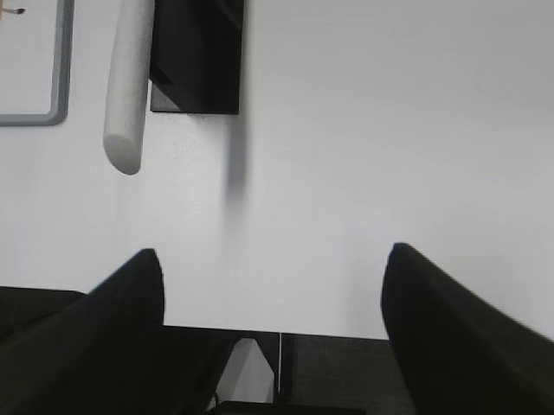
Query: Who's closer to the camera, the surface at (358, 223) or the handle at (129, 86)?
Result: the handle at (129, 86)
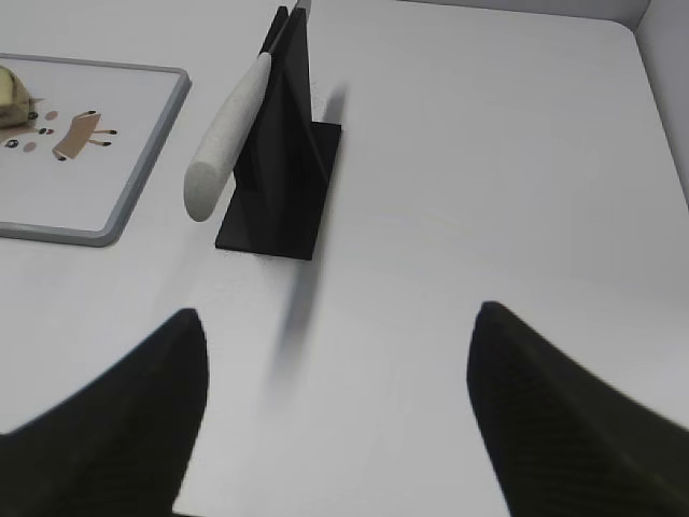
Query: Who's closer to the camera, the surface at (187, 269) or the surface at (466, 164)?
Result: the surface at (187, 269)
